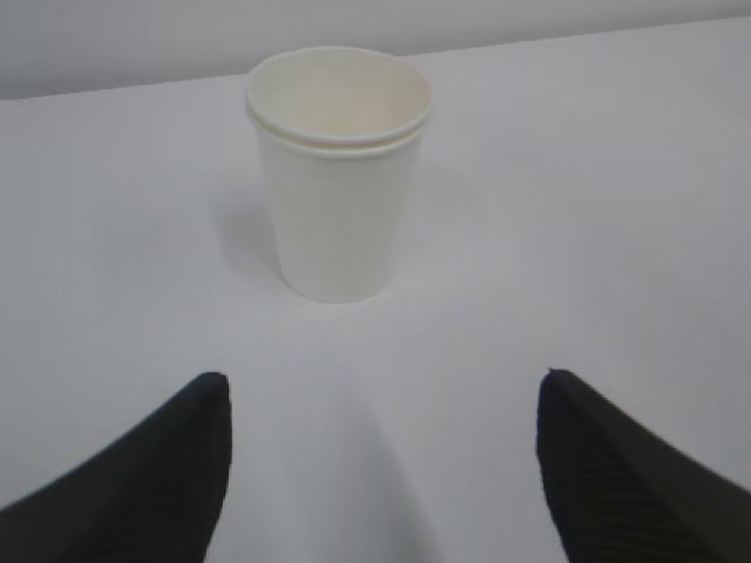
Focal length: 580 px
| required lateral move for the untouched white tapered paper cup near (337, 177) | Left. |
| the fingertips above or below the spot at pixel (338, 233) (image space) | Below. |
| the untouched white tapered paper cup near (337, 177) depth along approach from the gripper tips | 9.3 cm. |
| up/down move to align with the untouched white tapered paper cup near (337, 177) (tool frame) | Up 2.9 cm. |
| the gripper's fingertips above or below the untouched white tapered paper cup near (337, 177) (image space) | Below. |
